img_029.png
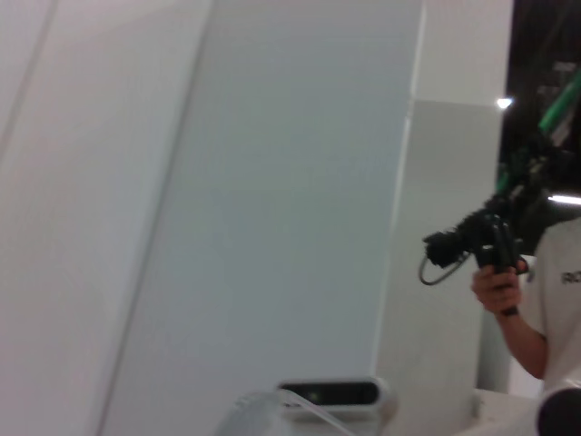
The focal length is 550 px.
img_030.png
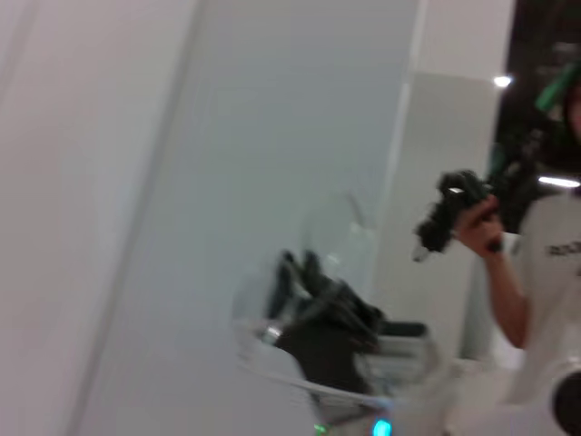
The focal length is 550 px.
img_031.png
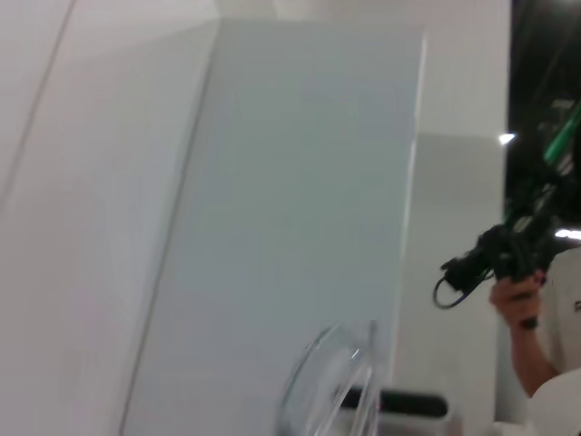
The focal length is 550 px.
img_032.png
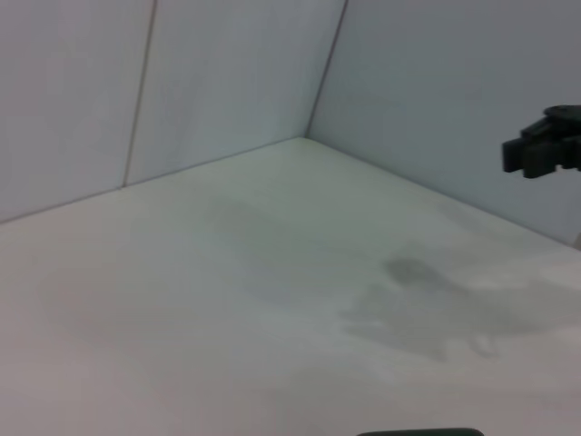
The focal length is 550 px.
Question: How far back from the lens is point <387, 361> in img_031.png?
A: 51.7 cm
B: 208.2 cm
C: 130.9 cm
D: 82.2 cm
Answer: D

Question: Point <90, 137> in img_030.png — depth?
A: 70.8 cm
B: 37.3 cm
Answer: A

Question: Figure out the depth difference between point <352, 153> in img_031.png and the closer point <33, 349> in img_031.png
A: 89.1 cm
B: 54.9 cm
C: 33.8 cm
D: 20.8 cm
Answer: C

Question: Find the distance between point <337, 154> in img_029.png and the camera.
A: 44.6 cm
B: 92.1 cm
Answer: B

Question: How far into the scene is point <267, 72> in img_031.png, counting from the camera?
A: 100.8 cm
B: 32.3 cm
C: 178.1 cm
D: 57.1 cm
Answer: A

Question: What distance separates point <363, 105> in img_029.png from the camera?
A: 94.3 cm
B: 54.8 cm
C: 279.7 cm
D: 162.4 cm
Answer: A

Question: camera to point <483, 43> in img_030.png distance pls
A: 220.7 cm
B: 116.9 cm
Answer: A

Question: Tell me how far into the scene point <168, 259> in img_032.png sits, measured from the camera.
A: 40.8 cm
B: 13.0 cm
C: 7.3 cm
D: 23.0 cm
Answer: A

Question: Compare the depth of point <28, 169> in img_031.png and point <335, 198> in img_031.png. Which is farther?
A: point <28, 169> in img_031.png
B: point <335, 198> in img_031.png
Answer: B

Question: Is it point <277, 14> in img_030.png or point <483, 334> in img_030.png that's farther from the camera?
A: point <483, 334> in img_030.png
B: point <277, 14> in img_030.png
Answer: A

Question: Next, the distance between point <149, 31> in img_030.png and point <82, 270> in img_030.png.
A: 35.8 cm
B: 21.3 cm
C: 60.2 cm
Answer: A

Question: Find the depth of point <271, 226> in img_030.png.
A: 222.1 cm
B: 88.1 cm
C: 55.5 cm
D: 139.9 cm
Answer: B

